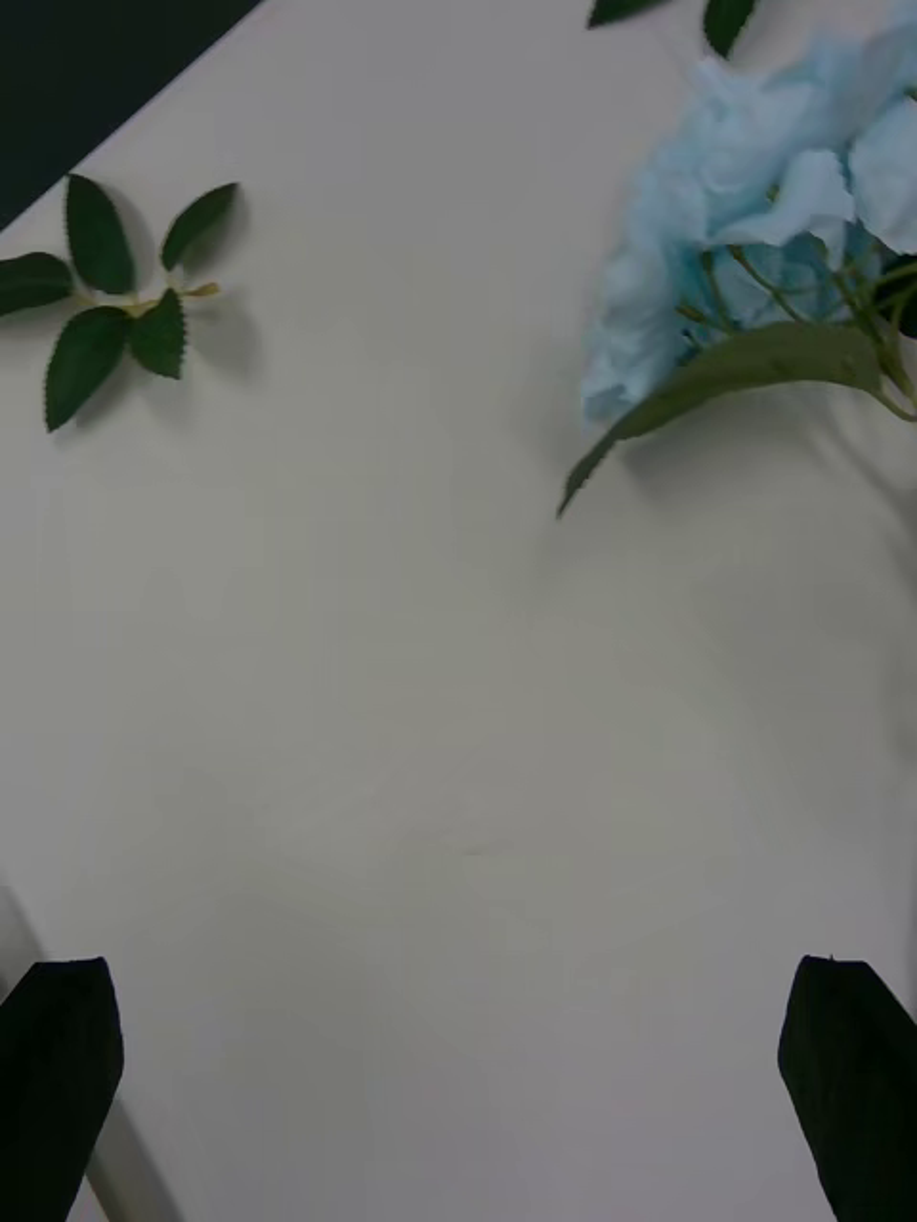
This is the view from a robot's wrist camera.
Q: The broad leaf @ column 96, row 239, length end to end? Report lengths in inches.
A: 2.1 inches.
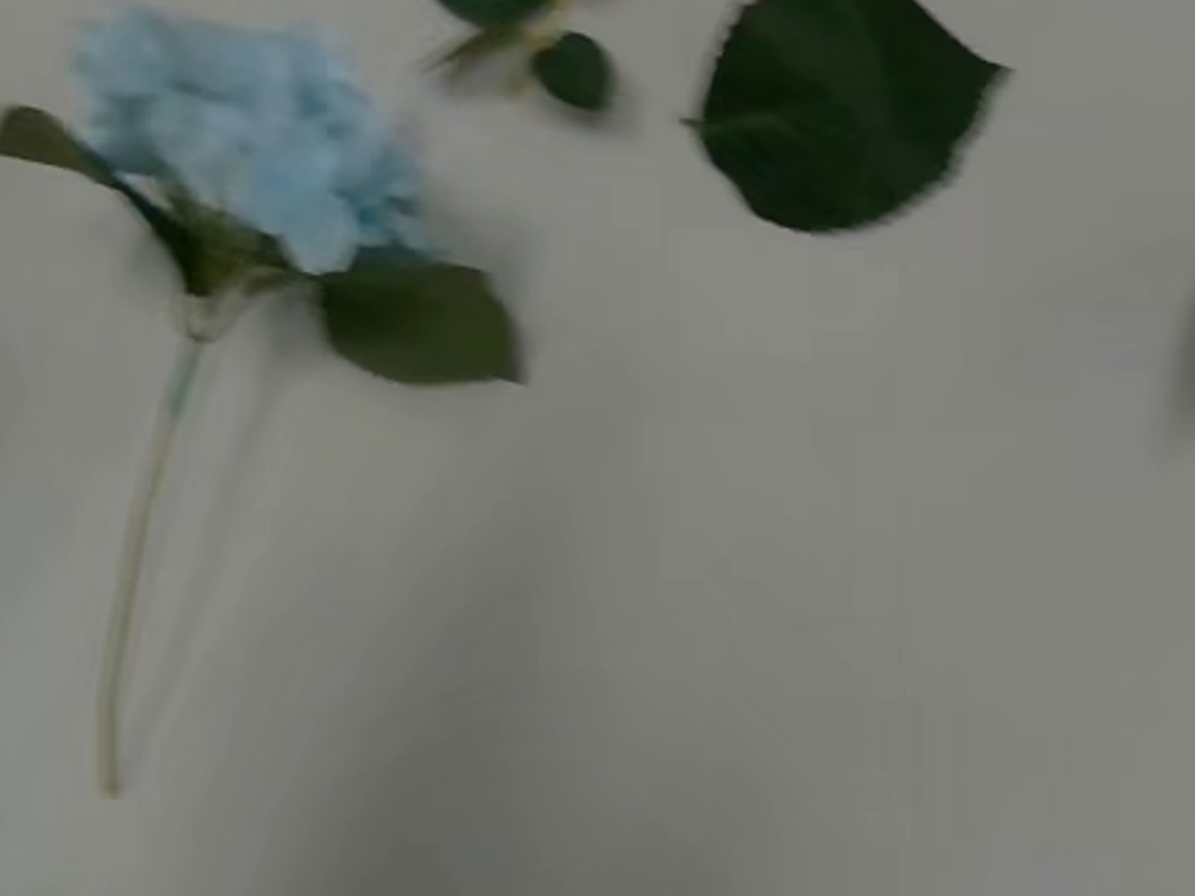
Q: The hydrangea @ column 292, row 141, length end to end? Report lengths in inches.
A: 5.3 inches.
